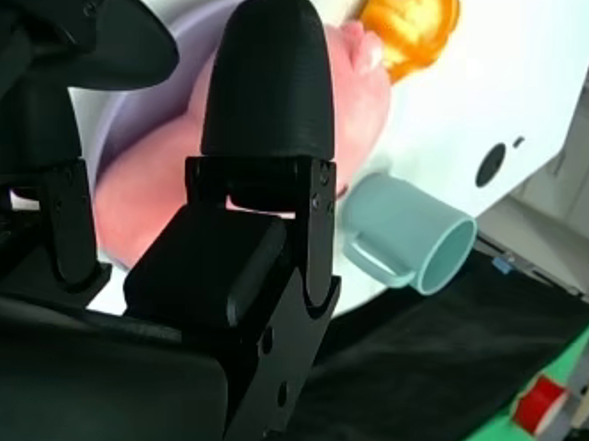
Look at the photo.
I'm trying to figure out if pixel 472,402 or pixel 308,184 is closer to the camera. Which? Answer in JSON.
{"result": "pixel 308,184"}
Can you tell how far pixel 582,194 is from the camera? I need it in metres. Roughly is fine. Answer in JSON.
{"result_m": 2.2}
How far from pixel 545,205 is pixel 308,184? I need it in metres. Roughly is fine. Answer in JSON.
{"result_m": 2.3}
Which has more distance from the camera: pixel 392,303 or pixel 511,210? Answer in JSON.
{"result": "pixel 511,210"}
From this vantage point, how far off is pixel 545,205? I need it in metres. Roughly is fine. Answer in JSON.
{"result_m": 2.3}
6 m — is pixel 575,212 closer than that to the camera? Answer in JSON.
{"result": true}
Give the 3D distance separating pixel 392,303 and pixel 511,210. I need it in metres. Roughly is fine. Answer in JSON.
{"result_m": 1.4}
